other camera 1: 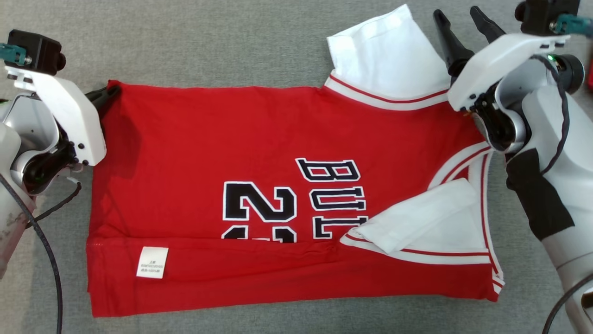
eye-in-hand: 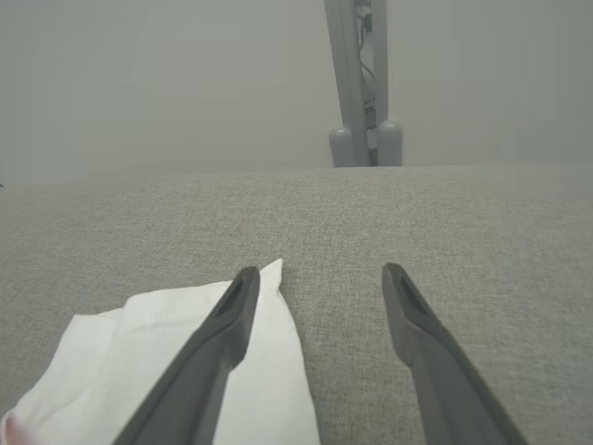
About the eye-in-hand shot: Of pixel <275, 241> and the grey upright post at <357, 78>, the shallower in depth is pixel <275, 241>.
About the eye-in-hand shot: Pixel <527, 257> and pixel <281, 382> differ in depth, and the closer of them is pixel <281, 382>.
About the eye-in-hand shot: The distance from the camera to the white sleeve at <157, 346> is 126 millimetres.
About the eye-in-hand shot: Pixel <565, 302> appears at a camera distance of 118 millimetres.
